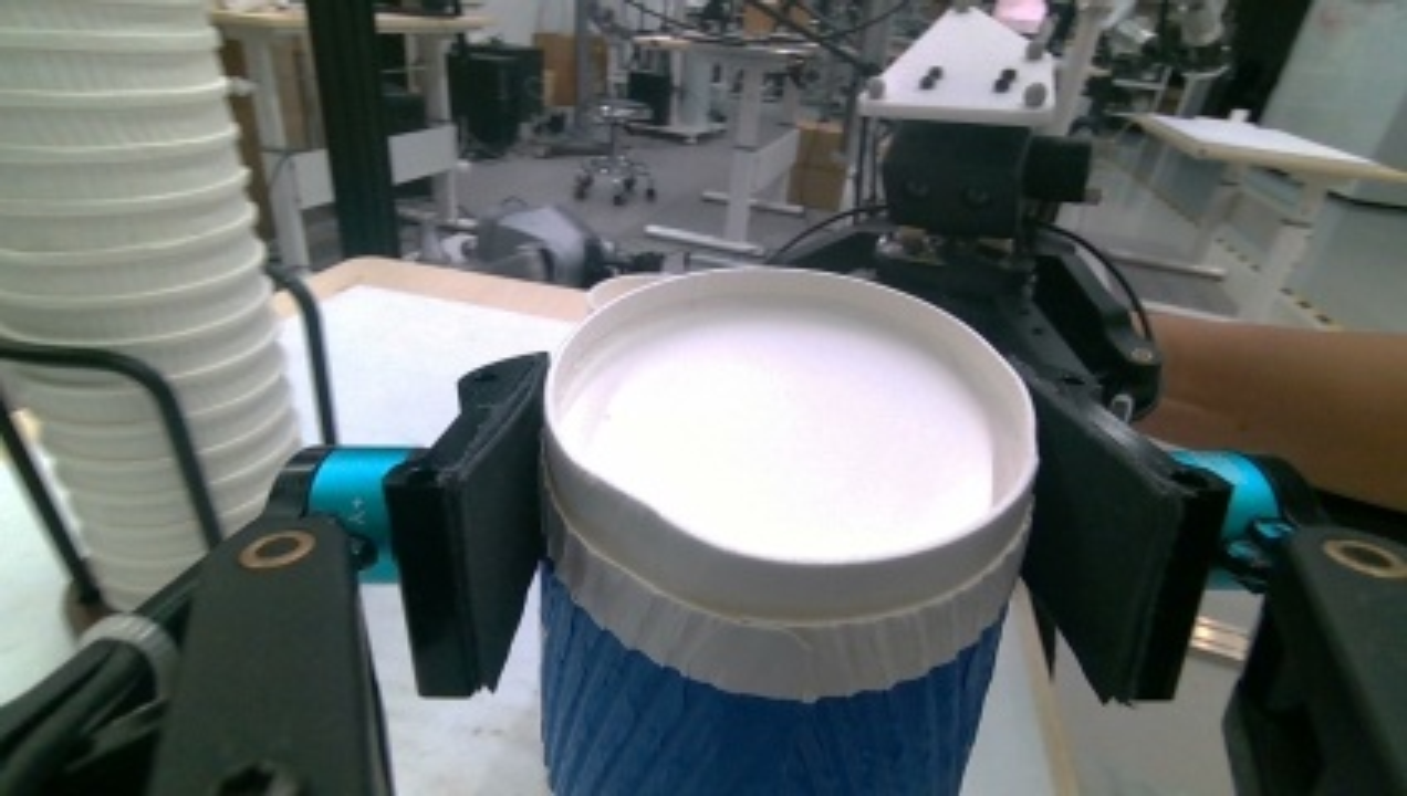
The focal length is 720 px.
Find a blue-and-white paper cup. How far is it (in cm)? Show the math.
Location: (788, 459)
Edges: (549, 532), (1023, 532)
Size in the image = 1023 - 549 = 474 px
True size ~ 5.3 cm
Depth = focal length * true size / size in the image = 720 * 5.3 / 474 = 8.1 cm
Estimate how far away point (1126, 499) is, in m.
0.076
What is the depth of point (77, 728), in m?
0.058
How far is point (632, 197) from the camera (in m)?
3.382
